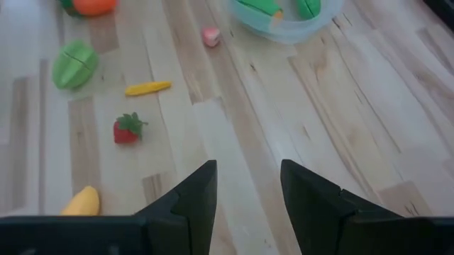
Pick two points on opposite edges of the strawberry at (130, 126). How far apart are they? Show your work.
True size: about 3.6 cm
Edges: (130, 115), (130, 142)
Apparent size = 142 - 115 = 27 px
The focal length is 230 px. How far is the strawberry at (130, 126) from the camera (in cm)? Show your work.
Distance = focal length * true size / apparent size = 230 * 3.6 / 27 = 30.7 cm
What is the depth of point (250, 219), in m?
0.265
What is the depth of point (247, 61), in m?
0.350
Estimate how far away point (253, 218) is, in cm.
26.5
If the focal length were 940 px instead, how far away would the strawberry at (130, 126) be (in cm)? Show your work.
Distance = focal length * true size / apparent size = 940 * 3.6 / 27 = 125.3 cm
